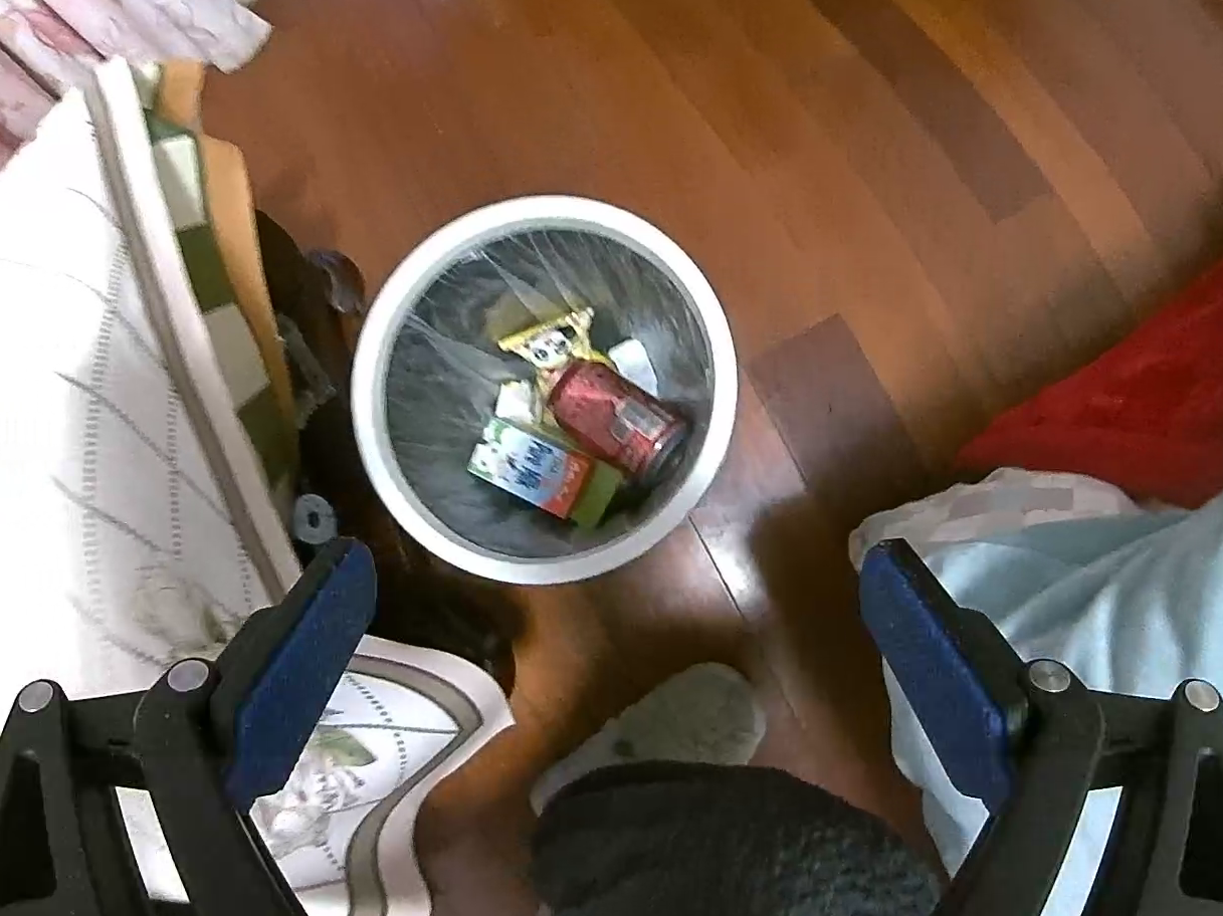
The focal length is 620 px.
Real dimensions only: which is smaller, the trash located at 523,461 or the round white-rimmed container located at 472,234?
(1) the trash
(2) the round white-rimmed container
=> (1)
To reach the round white-rimmed container located at 472,234 in this image, which way should the trash located at 523,461 go vertically?
(1) up
(2) down
=> (1)
